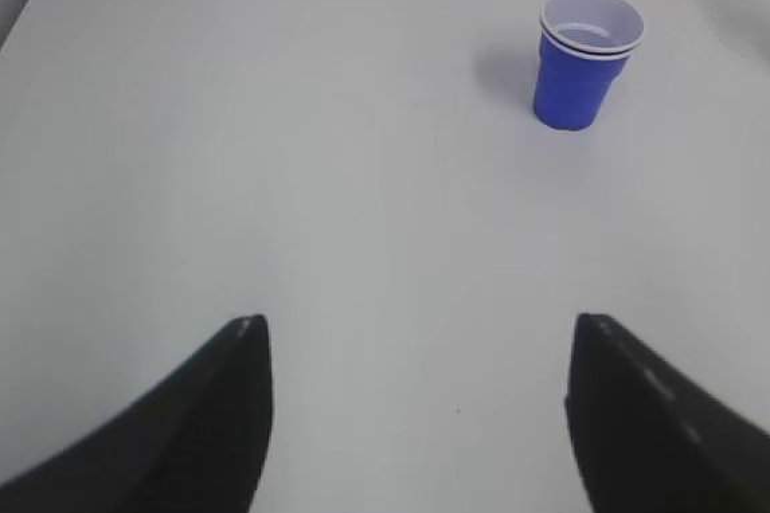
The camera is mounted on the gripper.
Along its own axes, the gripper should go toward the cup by five inches right and zero inches up.
